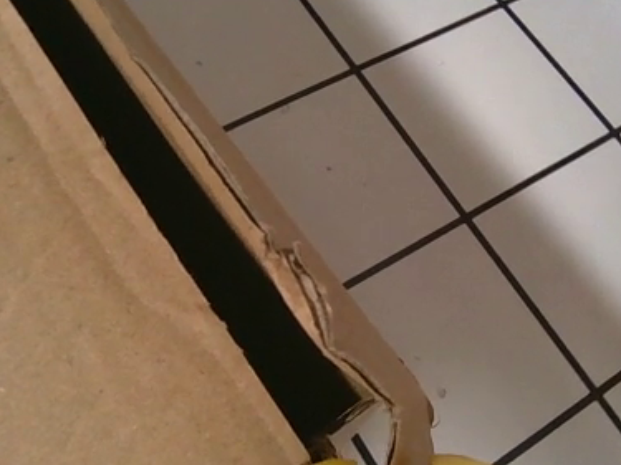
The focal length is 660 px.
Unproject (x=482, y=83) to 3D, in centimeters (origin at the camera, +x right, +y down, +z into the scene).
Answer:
(9.2, -7.9, 34.3)

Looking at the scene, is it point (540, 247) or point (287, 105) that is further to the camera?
point (287, 105)

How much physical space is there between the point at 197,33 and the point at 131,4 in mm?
40

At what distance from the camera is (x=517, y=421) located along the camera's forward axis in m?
0.269

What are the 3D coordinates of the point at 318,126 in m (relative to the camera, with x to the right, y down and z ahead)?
(0.005, -0.053, 0.329)

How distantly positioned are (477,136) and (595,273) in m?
0.090

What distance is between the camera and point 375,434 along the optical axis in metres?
0.267

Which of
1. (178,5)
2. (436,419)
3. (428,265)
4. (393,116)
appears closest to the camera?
(436,419)

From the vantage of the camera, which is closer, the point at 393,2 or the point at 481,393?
the point at 481,393

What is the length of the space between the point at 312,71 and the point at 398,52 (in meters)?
0.048

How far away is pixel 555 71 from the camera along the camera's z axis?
347 millimetres

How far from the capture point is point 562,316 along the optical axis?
28.9 cm

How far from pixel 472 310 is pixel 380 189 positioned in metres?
0.073

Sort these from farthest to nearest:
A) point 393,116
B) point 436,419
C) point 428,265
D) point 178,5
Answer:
point 178,5 → point 393,116 → point 428,265 → point 436,419

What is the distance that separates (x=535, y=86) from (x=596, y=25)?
0.205ft

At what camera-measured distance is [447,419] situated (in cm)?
26.9

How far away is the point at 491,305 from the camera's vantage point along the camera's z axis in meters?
0.291

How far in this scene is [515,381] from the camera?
0.276 meters

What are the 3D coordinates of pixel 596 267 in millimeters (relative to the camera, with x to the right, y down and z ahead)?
(137, 17, 299)

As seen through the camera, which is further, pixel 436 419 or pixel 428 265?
pixel 428 265

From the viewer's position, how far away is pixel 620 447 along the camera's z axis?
0.264 m

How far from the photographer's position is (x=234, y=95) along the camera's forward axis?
0.336m

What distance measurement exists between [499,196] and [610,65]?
112 mm
